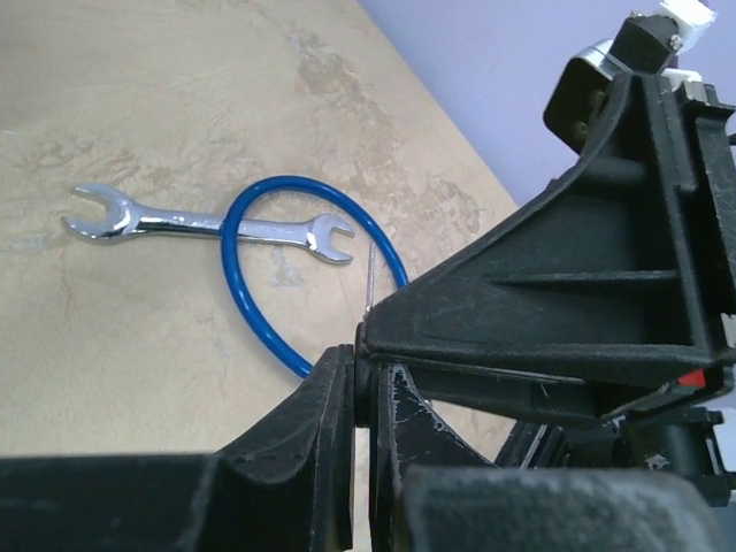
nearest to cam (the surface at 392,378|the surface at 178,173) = surface at 392,378
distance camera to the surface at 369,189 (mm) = 506
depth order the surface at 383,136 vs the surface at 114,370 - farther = surface at 383,136
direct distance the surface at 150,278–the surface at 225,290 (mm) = 53
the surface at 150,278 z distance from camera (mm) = 349
